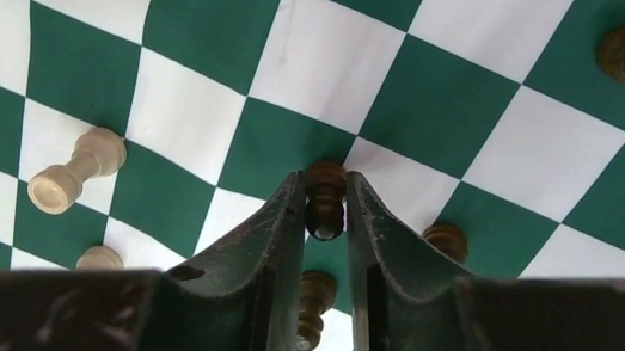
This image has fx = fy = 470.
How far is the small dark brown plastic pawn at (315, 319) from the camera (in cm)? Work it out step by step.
Actual size ≈ 2.7 cm
Edges: (314, 349), (319, 271)
Size in the image = √((319 − 314)² + (349 − 271)²) = 78 px
Distance = focal length × actual size ÷ size in the image = 470 × 2.7 ÷ 78 = 16.3 cm
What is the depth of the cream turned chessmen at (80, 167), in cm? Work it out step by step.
Actual size ≈ 3.3 cm
Edges: (34, 203), (120, 137)
Size in the image = √((120 − 34)² + (203 − 137)²) = 108 px
Distance = focal length × actual size ÷ size in the image = 470 × 3.3 ÷ 108 = 14.4 cm
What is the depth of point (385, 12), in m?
0.13
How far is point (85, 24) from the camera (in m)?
0.15
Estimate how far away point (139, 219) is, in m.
0.18
